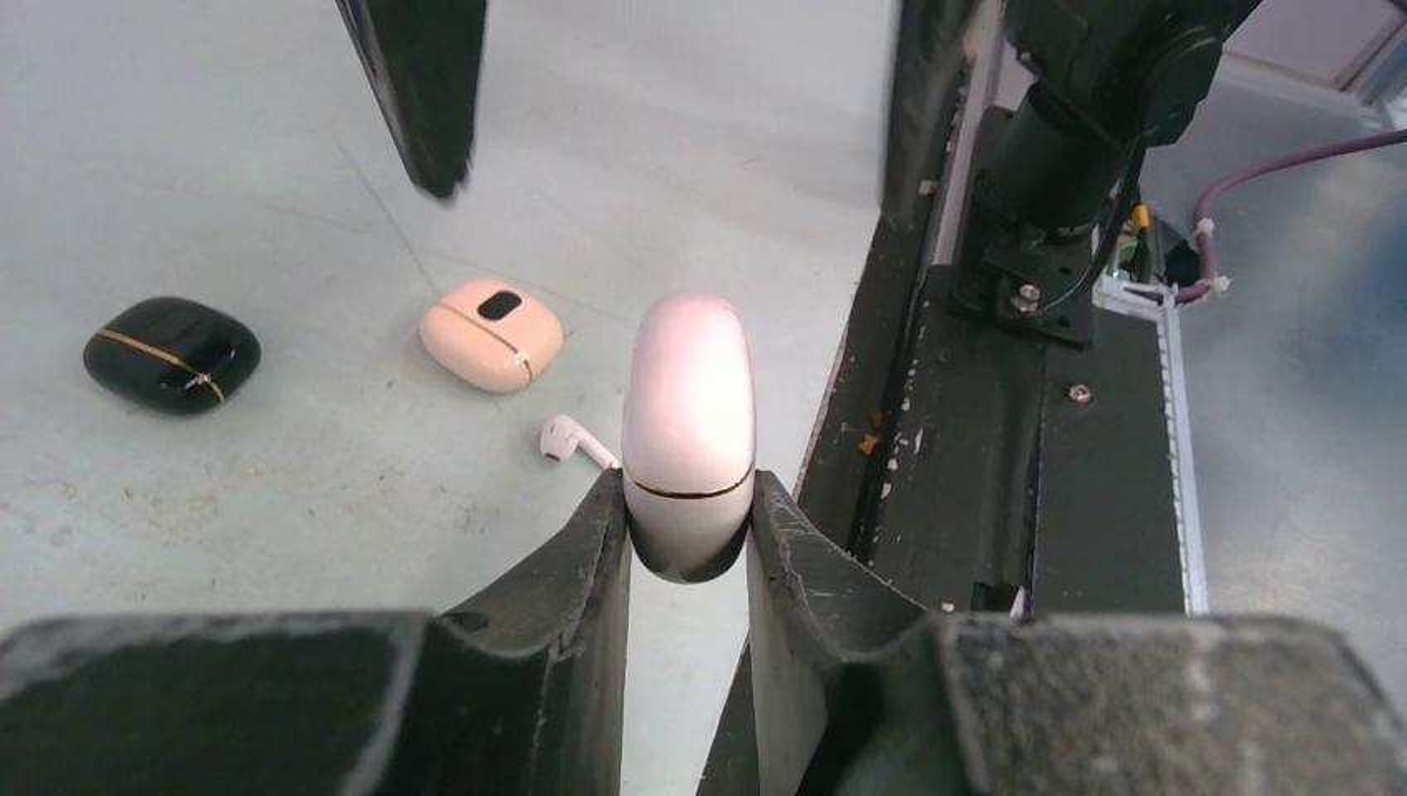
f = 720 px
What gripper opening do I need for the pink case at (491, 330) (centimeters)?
About 5.3 cm
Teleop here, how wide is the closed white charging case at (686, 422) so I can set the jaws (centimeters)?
About 2.2 cm
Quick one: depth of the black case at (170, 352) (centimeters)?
About 25.7 cm
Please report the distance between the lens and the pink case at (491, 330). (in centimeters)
About 28.0 cm
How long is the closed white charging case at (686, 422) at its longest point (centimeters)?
About 5.2 cm
